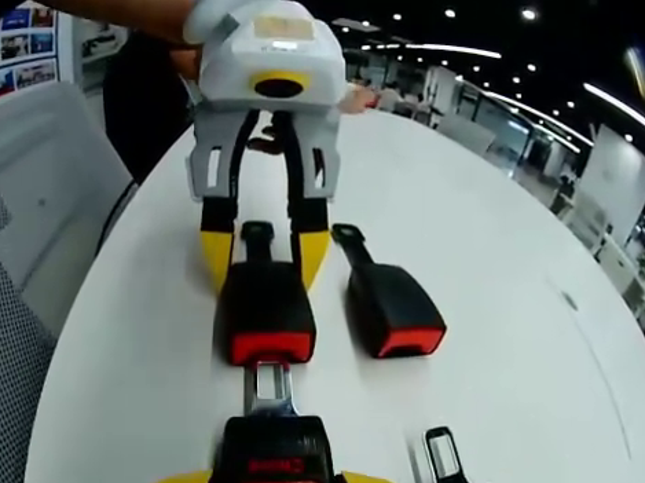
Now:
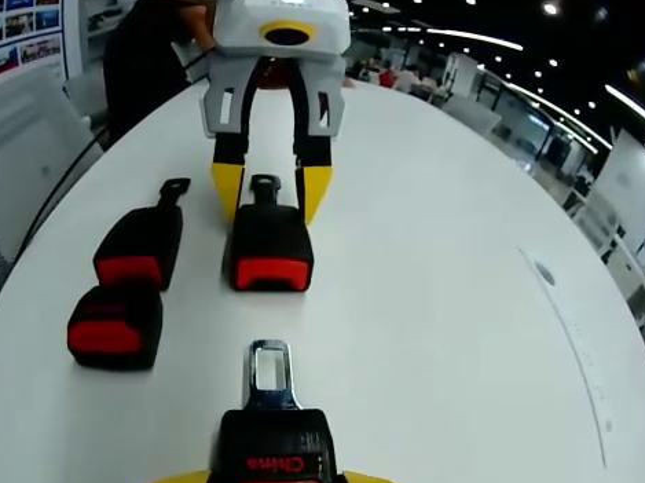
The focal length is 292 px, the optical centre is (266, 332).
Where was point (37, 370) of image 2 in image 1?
[154, 469]
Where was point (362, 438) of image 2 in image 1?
[488, 474]
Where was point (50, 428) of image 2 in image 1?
out of view
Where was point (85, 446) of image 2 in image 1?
out of view
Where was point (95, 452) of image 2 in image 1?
out of view
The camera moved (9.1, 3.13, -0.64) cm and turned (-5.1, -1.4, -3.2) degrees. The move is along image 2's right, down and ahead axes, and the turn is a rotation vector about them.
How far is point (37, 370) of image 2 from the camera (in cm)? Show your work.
In image 1: (154, 469)
Lens distortion: too large to triangulate
Depth ~ 14.7 cm
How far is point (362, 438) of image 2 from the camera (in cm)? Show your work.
In image 1: (488, 474)
Lens distortion: too large to triangulate
Depth ~ 14.3 cm
